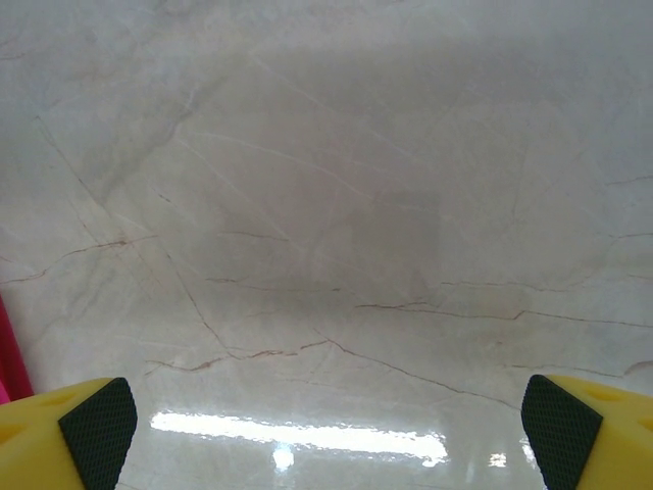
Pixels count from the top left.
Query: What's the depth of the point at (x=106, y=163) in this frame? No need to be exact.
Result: 0.15 m.
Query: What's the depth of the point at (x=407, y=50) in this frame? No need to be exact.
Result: 0.12 m.
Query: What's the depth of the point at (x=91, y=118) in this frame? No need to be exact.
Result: 0.15 m.
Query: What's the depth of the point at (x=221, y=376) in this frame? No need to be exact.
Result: 0.14 m.
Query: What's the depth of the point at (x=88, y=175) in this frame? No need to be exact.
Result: 0.15 m.
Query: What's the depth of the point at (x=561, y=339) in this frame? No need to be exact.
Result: 0.12 m.
